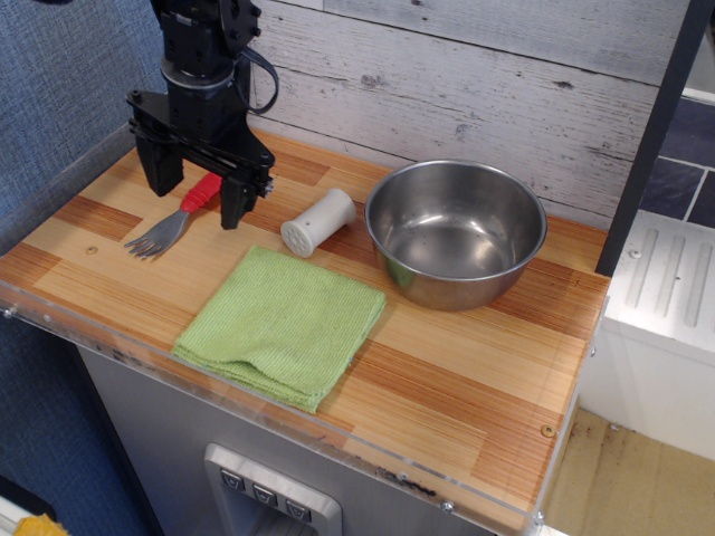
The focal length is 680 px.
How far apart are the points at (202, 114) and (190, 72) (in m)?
0.026
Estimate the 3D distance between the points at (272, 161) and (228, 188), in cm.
3.5
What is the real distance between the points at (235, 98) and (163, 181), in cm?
8.7
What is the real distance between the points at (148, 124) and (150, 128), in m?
0.003
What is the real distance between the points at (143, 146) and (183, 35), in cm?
9.9
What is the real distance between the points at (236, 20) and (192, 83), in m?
0.041
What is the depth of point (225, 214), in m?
0.439
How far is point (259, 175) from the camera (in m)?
0.414
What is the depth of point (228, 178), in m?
0.414
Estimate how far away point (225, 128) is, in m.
0.411
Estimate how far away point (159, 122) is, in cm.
41.1
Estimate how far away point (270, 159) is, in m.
0.404
